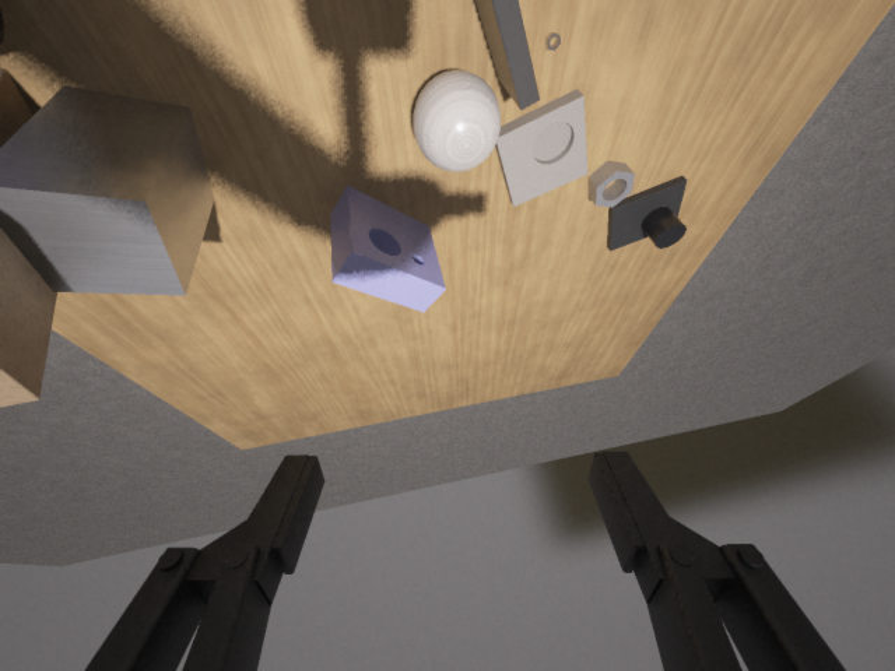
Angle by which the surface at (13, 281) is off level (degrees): 77°
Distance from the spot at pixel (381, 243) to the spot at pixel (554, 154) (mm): 183 mm
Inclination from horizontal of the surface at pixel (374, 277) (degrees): 0°
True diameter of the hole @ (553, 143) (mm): 38 mm
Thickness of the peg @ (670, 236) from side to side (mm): 34 mm
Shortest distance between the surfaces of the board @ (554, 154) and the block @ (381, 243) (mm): 88 mm
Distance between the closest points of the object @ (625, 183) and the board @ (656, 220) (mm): 15 mm
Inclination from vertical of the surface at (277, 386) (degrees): 90°
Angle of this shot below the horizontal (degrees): 35°
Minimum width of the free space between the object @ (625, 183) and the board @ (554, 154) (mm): 17 mm
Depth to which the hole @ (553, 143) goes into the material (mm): 7 mm
